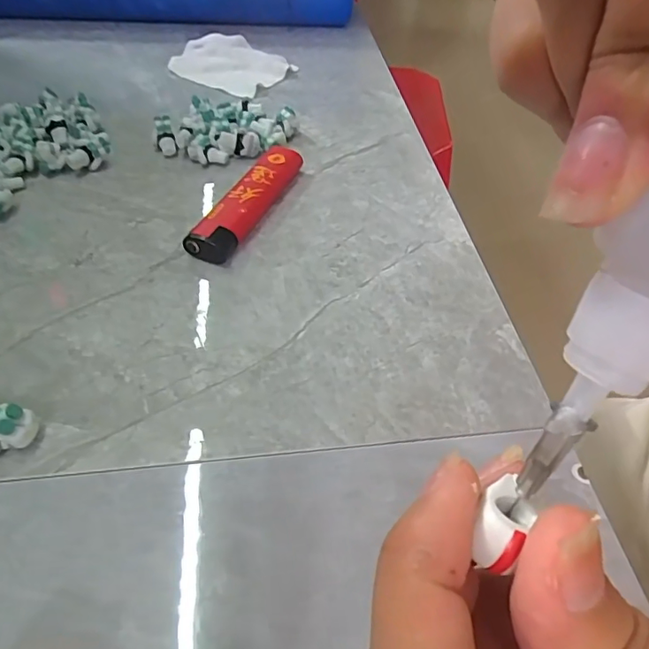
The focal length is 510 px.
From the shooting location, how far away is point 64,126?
254 millimetres

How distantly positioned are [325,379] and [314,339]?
0.057ft

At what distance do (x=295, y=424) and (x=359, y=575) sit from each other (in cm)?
4.7

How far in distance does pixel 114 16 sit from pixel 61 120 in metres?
0.163

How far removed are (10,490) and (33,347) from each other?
52 mm

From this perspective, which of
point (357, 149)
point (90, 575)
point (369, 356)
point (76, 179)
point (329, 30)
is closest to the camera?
point (90, 575)

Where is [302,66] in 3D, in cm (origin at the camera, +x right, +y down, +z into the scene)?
(-1.4, -16.8, 33.2)

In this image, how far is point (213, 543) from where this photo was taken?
0.137 meters

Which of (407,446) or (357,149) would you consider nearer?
(407,446)

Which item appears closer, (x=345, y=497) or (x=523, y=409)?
(x=345, y=497)

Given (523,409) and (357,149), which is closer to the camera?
(523,409)

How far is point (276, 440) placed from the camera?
0.157 metres

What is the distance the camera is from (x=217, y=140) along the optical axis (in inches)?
10.03

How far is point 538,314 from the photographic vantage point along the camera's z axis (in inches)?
81.30

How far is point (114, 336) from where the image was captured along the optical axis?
180 mm

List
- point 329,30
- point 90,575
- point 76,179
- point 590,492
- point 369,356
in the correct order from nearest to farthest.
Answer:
point 90,575
point 590,492
point 369,356
point 76,179
point 329,30

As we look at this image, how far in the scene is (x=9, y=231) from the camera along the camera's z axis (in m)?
0.213

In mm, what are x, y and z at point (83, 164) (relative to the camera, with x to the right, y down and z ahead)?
(-114, -75, 241)

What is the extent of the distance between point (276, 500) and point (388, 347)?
0.067 metres

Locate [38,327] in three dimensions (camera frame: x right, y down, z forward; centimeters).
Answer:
(-10.1, 0.1, 18.0)

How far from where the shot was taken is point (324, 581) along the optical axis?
13.2 centimetres

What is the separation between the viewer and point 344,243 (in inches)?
8.65

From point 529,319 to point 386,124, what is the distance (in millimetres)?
1949
